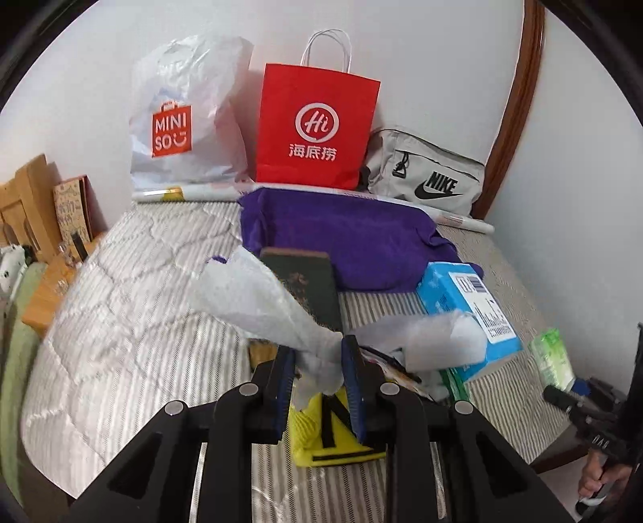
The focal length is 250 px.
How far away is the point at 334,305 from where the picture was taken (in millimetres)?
217

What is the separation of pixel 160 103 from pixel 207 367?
0.440 meters

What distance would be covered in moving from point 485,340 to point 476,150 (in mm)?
713

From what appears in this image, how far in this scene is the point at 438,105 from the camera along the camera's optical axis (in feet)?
1.603

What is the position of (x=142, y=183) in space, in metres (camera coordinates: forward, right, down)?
(0.384, -0.360, -0.195)

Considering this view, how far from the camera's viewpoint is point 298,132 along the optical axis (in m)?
0.427

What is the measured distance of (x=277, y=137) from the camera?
431mm

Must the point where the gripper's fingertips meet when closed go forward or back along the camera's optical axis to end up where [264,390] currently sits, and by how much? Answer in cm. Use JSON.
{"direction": "back", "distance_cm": 5.3}

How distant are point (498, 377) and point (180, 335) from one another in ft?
1.310

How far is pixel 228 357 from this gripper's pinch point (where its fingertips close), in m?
0.136

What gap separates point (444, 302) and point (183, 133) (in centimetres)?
48.7

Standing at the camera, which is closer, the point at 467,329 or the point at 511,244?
the point at 467,329

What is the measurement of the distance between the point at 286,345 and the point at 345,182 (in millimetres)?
478

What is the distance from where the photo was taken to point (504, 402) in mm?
222

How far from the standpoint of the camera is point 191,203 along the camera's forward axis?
16.40 inches

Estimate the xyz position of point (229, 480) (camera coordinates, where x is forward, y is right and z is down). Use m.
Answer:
(0.040, -0.021, 0.047)

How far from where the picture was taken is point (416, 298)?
335mm

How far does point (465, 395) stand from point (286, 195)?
411 millimetres

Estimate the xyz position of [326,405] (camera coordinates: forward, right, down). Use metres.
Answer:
(0.187, 0.008, 0.106)

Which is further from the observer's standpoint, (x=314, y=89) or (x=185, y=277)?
(x=314, y=89)

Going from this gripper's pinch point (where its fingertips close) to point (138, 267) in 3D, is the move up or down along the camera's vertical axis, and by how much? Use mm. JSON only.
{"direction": "up", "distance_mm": 51}

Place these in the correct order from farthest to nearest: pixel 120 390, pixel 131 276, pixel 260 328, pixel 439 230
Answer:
pixel 439 230 > pixel 131 276 > pixel 120 390 > pixel 260 328

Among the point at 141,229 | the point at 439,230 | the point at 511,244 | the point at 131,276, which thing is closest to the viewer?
the point at 131,276

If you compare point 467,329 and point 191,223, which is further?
point 191,223

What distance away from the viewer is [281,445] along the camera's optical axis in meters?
0.174

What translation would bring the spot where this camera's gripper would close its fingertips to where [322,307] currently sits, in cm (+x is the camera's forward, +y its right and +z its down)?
(8.1, 0.5, -1.0)

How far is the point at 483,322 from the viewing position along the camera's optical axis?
0.236 meters
